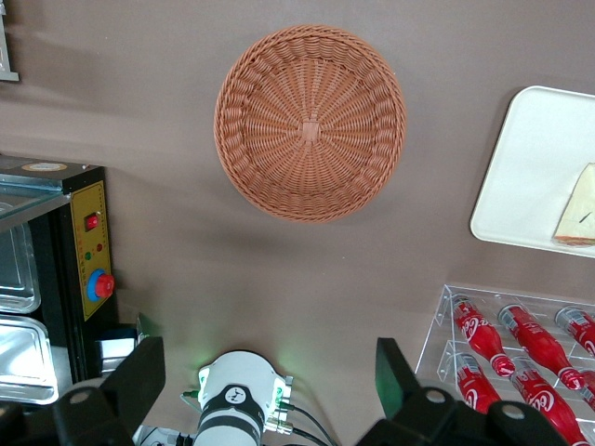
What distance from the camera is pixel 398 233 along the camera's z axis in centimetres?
66.5

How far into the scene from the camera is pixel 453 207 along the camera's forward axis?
64.5cm

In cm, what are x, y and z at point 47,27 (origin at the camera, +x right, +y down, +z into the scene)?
(-39.4, -31.4, 56.2)

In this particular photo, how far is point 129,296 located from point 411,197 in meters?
0.58

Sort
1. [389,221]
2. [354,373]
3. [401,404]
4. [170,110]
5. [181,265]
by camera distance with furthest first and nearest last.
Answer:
[354,373], [181,265], [389,221], [170,110], [401,404]

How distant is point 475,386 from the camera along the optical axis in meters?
0.58

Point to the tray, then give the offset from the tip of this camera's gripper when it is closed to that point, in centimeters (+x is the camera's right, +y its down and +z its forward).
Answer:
(530, 168), offset (40.7, -15.4, 45.0)

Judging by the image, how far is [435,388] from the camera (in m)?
0.11

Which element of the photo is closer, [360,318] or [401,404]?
[401,404]

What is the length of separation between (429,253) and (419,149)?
19.7 cm

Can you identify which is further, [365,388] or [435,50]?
[365,388]

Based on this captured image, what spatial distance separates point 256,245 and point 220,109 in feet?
0.84

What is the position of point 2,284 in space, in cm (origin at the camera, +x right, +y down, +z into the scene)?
(-50.4, 9.6, 60.7)

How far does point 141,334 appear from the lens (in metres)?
0.74

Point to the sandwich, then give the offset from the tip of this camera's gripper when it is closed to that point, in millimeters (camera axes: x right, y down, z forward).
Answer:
(580, 209), offset (509, -85, 472)

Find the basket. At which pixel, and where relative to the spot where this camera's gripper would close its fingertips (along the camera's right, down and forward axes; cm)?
(310,121), offset (2.8, -22.7, 42.6)

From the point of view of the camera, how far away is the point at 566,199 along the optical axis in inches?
24.81

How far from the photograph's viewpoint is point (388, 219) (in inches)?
25.84

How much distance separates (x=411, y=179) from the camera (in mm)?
630

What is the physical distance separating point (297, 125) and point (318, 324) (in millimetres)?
397
